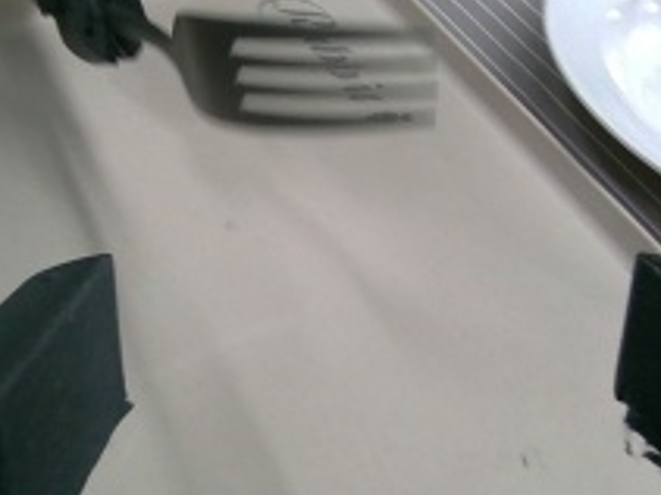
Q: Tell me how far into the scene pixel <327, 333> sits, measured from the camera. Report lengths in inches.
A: 8.7
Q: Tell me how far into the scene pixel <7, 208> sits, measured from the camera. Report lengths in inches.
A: 9.3
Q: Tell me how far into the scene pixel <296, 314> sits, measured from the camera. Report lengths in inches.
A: 8.8
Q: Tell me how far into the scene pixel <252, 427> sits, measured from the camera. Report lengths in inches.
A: 7.8
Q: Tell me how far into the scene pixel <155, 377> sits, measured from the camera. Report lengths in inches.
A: 8.1
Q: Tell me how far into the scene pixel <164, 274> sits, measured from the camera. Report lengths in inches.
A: 9.0
